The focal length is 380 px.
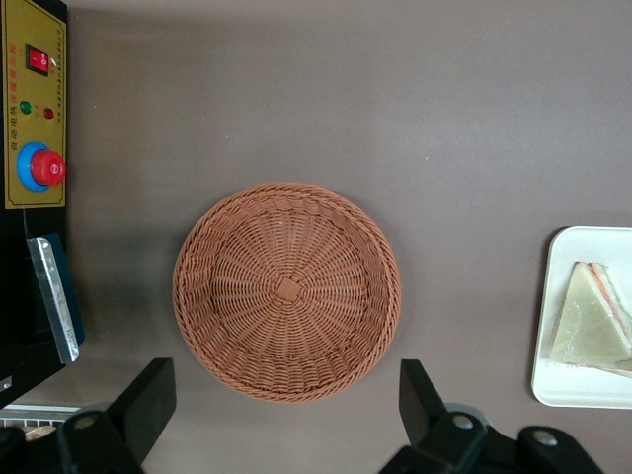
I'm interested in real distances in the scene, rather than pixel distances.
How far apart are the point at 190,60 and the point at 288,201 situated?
0.742 feet

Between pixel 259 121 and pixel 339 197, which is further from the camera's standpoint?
pixel 259 121

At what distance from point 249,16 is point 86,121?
0.26 metres

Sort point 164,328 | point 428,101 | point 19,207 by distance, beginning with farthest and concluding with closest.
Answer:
point 164,328 > point 428,101 > point 19,207

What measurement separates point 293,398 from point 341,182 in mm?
297

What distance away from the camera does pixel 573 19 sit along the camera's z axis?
478 mm

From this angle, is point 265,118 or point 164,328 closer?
point 265,118

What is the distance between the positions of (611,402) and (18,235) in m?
0.81

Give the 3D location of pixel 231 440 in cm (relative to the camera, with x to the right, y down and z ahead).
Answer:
(-13.4, 30.5, 58.5)

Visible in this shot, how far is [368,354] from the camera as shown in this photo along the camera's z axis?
50.3 cm

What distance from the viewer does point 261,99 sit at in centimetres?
50.2

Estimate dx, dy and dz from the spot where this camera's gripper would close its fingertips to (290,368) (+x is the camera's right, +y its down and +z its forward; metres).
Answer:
(-0.027, 0.126, 0.375)

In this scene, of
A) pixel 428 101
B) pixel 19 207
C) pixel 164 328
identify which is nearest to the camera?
pixel 19 207

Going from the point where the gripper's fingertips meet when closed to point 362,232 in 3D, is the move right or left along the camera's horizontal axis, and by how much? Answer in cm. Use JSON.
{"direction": "right", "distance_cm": 6.7}

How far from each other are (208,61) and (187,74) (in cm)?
3.3

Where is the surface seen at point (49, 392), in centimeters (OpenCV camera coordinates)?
(-40.9, 22.9, 57.9)

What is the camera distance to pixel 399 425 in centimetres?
57.5

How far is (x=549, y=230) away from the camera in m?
0.52

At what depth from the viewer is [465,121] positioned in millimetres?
500

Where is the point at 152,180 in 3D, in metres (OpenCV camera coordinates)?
(-0.227, -0.085, 0.522)

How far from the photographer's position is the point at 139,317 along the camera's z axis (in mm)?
555

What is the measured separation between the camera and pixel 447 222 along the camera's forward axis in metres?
0.52

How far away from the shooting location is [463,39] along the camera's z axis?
0.48 meters

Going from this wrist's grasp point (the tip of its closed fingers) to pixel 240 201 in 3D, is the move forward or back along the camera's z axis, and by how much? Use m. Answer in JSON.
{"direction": "forward", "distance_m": 0.309}

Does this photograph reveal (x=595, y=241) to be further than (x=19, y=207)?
Yes

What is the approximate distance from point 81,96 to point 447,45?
48.4 cm

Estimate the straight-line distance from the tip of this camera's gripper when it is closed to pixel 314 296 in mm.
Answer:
366
